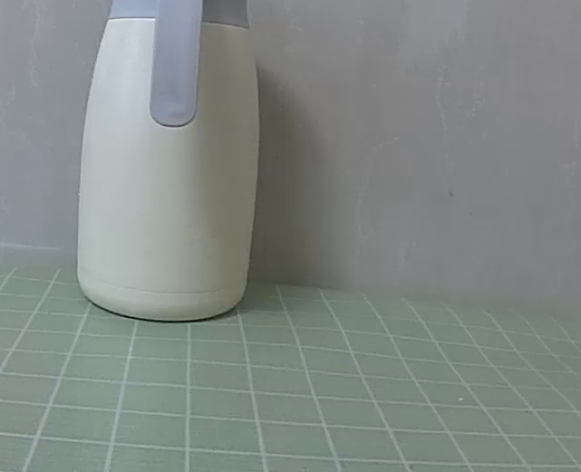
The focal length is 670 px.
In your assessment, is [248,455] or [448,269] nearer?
[248,455]

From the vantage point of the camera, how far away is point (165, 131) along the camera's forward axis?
0.447 m

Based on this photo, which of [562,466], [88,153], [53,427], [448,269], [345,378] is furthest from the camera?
[448,269]

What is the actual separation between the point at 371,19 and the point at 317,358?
309 millimetres

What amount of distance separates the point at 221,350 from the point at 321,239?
7.83 inches

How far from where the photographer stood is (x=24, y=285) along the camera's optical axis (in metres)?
0.521

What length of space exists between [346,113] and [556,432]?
1.062 ft

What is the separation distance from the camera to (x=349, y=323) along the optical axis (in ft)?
1.735

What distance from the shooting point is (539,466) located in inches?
13.87

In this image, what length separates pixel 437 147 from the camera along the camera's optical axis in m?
0.611

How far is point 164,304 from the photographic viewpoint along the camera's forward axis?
473 millimetres

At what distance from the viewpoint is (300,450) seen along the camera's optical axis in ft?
1.092

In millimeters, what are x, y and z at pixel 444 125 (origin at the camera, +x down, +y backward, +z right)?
(-104, -608, 143)

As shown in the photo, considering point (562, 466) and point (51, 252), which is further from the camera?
point (51, 252)

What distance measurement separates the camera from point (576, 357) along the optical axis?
0.541 meters

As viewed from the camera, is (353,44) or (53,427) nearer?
(53,427)

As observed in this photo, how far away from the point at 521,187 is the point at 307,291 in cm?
23.3

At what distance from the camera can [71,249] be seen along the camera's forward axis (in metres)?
0.591

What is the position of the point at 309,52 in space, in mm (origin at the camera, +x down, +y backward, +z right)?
(-161, -582, 21)

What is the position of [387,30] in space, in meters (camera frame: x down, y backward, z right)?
(-0.185, -0.586, 0.091)

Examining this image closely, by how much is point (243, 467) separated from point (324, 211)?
335mm

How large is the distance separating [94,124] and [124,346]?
16.2cm

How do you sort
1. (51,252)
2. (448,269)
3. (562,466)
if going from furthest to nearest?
(448,269) → (51,252) → (562,466)
